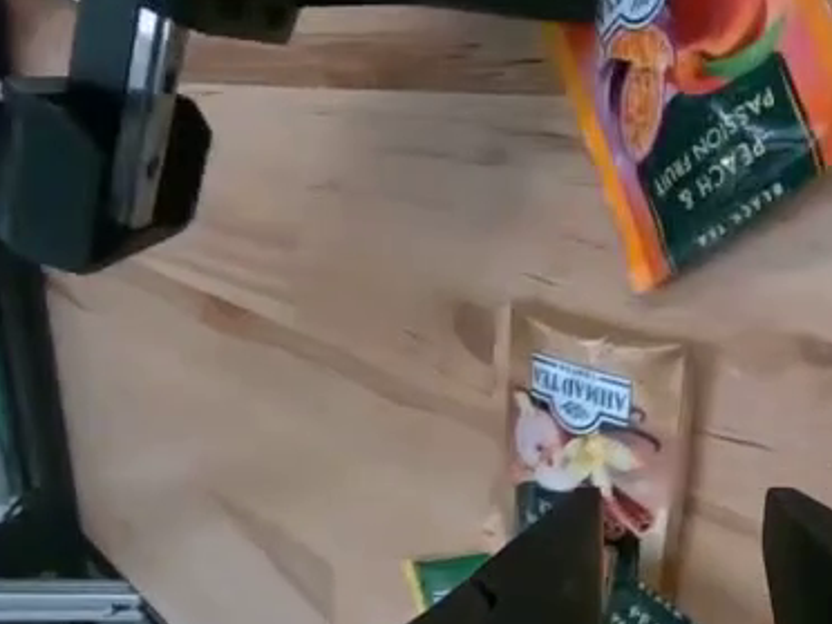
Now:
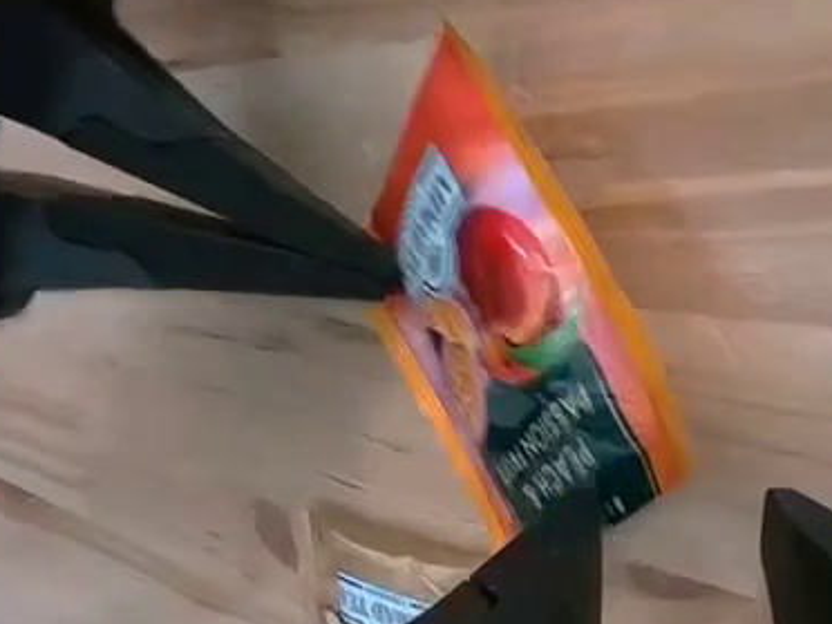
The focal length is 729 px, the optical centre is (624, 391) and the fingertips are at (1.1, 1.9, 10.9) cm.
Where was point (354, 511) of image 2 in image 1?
[553, 304]
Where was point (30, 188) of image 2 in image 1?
out of view
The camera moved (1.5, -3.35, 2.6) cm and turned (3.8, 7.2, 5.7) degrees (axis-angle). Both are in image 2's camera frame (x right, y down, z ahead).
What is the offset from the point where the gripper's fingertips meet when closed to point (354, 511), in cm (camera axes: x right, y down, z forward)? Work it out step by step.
In image 1: (553, 304)
Lens distortion: small
With the camera's turn undone = (553, 304) rotated by (-3.8, -7.2, -5.7) degrees = (454, 364)
Parallax in y = 364 - 511 = -147 px
Pixels from centre = 364 - 391 = -27 px
Depth = (focal length × move down - pixels from centre × move ahead) / parallax = (729 × (-3.35) - (-27) × 2.6) / (-147) = (-2442.15 - (-70.2)) / (-147) = -2371.95 / (-147) = 16.1 cm
Right of the camera = (x - centre x) × depth / focal length = (354 - 624) × 16.1 / 729 = -6.0 cm
Down from the camera = (y - centre y) × depth / focal length = (511 - 391) × 16.1 / 729 = 2.7 cm
From the fingertips = (right, down, depth) - fingertips = (-6.0, 2.7, 16.1) - (1.1, 1.9, 10.9) = (-7.1, 0.8, 5.2) cm
Between the fingers? no
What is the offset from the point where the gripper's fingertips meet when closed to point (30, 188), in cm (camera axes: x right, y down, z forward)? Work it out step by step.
In image 1: out of view, so can't triangulate
Depth by eye ≈ 13.1 cm
Right of the camera ≈ -10.9 cm
Down from the camera ≈ -3.7 cm
From the fingertips = (right, down, depth) - fingertips = (-10.9, -3.7, 13.1) - (1.1, 1.9, 10.9) = (-12.0, -5.6, 2.2) cm
Between the fingers? no
